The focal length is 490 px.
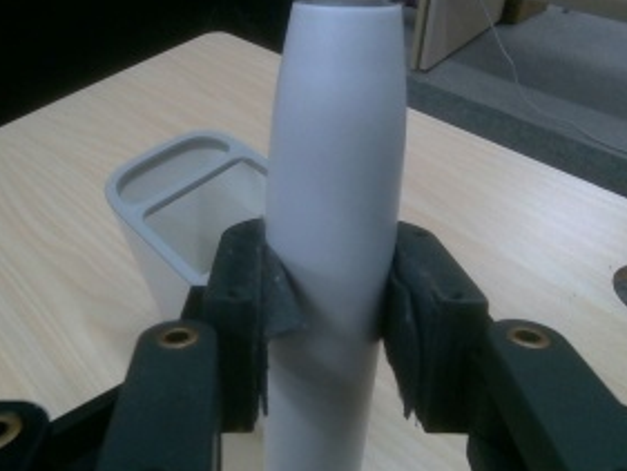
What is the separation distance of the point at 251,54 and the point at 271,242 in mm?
522

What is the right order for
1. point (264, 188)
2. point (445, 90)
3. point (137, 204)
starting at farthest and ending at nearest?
point (445, 90) → point (264, 188) → point (137, 204)

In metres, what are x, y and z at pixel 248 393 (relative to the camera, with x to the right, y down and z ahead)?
(-0.010, 0.024, 0.075)

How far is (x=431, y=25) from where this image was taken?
172.0cm

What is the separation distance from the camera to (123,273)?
1.124 feet

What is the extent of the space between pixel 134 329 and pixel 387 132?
10.89 inches

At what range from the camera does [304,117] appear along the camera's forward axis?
7.9 cm

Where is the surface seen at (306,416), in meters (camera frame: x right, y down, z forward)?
(-0.002, 0.038, 0.103)

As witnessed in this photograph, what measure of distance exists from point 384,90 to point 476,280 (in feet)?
0.945

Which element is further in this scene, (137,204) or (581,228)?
(581,228)

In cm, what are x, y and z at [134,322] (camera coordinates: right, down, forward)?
(-11.9, 5.8, 31.5)

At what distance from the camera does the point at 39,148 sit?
0.443 meters

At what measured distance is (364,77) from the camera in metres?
0.076

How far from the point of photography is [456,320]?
7.5 centimetres

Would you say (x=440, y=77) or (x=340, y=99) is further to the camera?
(x=440, y=77)

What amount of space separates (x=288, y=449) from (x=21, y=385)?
0.248 m

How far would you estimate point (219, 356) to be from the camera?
0.073m

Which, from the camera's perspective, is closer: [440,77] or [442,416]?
[442,416]

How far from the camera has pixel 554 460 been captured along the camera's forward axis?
2.06 inches

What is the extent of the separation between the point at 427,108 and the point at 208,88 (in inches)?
52.46

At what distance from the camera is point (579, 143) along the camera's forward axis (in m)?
1.580

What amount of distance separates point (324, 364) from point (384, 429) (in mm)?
199

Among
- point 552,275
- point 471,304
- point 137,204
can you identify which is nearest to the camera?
point 471,304
